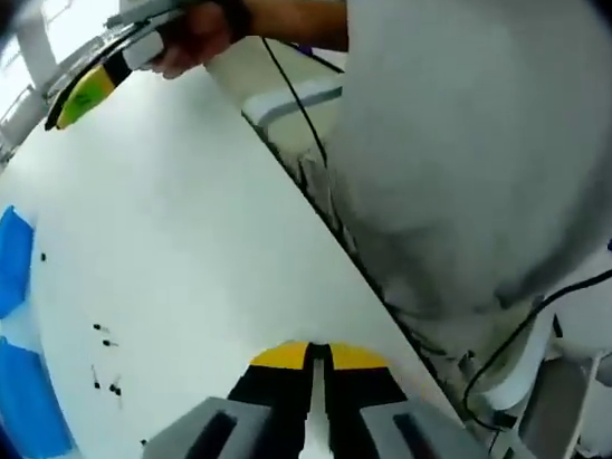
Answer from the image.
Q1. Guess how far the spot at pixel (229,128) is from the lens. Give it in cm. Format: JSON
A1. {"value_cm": 19.8}

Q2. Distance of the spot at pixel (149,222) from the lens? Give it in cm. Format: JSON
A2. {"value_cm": 15.3}

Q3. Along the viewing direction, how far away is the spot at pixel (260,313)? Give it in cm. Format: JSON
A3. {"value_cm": 12.9}

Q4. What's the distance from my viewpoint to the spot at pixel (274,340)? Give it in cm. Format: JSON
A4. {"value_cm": 12.2}

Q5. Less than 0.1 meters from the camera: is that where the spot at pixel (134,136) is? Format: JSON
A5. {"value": false}

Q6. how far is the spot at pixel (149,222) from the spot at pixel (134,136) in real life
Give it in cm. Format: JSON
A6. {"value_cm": 13.6}

